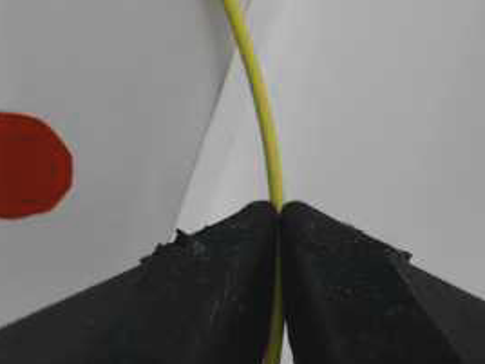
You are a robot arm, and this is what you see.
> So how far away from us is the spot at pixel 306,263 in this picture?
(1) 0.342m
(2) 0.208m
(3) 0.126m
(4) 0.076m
3
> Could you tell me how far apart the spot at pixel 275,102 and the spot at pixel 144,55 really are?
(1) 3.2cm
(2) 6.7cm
1
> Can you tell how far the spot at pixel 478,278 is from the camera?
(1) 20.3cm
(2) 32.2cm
1
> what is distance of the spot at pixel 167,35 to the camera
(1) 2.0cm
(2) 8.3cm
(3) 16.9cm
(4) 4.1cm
3
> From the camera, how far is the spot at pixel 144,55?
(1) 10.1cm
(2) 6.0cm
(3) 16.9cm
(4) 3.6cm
3
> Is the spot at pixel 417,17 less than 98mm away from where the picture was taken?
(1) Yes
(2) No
2
